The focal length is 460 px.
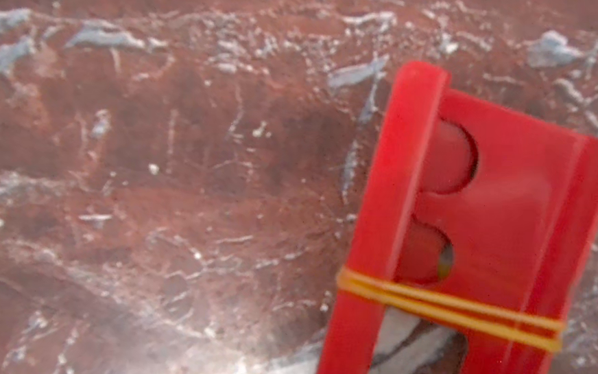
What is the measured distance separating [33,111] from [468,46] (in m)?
0.092

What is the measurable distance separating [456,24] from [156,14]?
62mm

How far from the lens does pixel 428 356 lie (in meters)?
0.100

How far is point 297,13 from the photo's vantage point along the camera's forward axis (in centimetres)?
9.8

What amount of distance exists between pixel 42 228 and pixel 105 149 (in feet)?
0.070

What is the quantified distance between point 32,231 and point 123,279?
0.021 meters

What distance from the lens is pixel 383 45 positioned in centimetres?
9.5

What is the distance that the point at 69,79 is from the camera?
0.109 metres

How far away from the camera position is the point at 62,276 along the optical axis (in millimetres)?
114

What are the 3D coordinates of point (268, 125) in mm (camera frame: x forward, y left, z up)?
(102, 5, 12)

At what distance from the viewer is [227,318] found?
0.108 m

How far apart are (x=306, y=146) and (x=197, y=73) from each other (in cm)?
2.7

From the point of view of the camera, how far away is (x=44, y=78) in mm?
110

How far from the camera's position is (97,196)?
0.362ft

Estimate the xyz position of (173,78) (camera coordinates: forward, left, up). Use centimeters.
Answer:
(10.4, 2.4, 2.1)

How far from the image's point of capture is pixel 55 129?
0.110m

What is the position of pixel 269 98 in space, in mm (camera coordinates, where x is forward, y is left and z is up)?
(101, 5, 17)

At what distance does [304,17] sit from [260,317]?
6.1 centimetres
